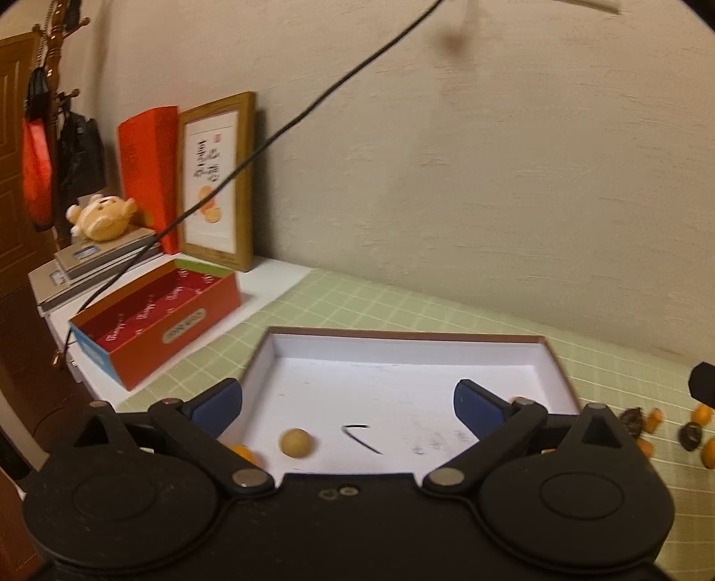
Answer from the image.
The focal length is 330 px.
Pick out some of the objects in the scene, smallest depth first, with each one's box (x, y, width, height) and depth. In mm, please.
round tan ball: [279, 429, 36, 29]; 260 mm
white shallow box: [219, 328, 361, 154]; 324 mm
red box: [70, 259, 171, 131]; 436 mm
wooden picture frame: [176, 92, 79, 179]; 552 mm
red box: [118, 106, 61, 148]; 592 mm
yellow plush toy: [66, 194, 72, 48]; 607 mm
orange fruit: [202, 207, 20, 16]; 615 mm

